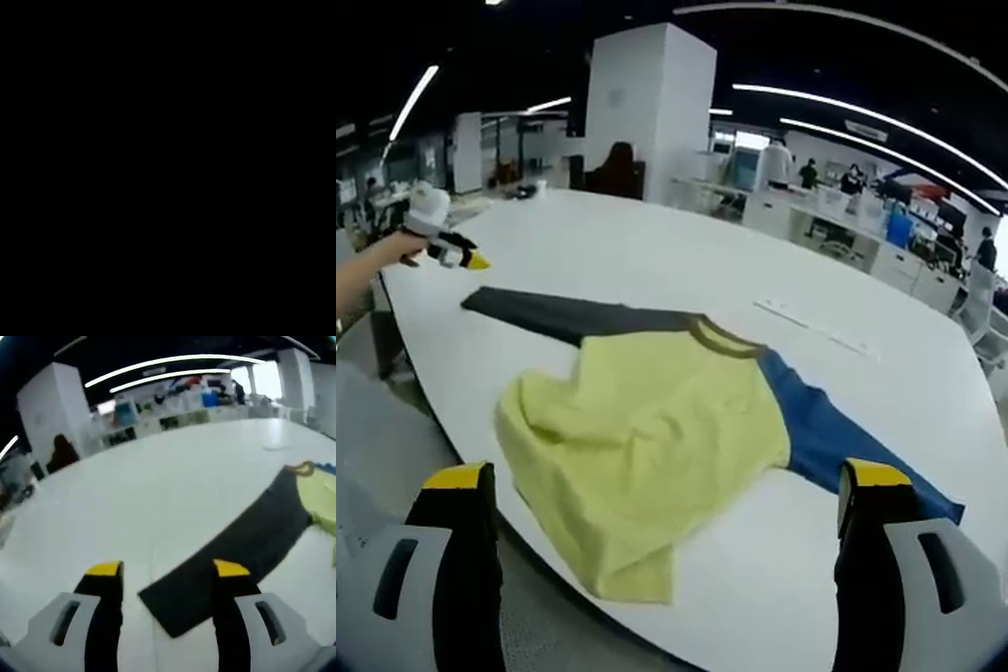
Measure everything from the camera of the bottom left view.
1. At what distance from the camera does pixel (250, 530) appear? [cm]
22
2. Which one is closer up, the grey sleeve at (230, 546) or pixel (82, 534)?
grey sleeve at (230, 546)
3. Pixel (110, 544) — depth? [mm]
272
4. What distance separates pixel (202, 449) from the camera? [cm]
54
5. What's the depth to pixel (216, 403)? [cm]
198
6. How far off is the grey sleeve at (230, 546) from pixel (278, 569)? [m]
0.09
